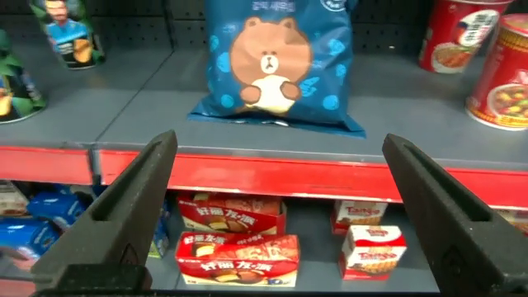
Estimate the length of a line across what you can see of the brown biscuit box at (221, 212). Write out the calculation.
Physical size ≈ 25.2 cm
Endpoints: (180, 210), (284, 216)
Apparent size = sqrt((284 - 180)^2 + (216 - 210)^2) = 104 px
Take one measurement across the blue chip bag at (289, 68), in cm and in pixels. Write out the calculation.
Physical size ≈ 15.8 cm
Endpoints: (207, 68), (349, 68)
Apparent size = 349 - 207 = 142 px
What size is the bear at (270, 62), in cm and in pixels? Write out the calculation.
Physical size ≈ 9.3 cm
Endpoints: (269, 111), (271, 22)
Apparent size = sqrt((271 - 269)^2 + (111 - 22)^2) = 89 px
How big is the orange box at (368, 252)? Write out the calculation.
Physical size ≈ 11.8 cm
Endpoints: (342, 252), (403, 253)
Apparent size = sqrt((403 - 342)^2 + (253 - 252)^2) = 61 px
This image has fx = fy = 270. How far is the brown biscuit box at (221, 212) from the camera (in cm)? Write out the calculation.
Distance = focal length * physical size / apparent size = 270 * 25.2 / 104 = 65.4 cm
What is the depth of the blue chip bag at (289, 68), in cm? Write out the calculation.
Distance = focal length * physical size / apparent size = 270 * 15.8 / 142 = 30.0 cm
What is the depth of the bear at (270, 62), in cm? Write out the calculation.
Distance = focal length * physical size / apparent size = 270 * 9.3 / 89 = 28.2 cm
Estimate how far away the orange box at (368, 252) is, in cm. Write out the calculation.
Distance = focal length * physical size / apparent size = 270 * 11.8 / 61 = 52.2 cm
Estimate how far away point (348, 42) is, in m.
0.279
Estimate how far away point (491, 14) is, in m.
0.360
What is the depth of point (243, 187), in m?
0.296
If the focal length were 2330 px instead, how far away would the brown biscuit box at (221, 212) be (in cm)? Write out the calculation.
Distance = focal length * physical size / apparent size = 2330 * 25.2 / 104 = 564.6 cm
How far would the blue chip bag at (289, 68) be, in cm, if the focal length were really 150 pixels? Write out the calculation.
Distance = focal length * physical size / apparent size = 150 * 15.8 / 142 = 16.7 cm
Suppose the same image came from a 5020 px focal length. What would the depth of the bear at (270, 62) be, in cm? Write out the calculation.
Distance = focal length * physical size / apparent size = 5020 * 9.3 / 89 = 524.6 cm
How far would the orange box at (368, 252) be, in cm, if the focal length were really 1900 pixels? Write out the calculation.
Distance = focal length * physical size / apparent size = 1900 * 11.8 / 61 = 367.5 cm
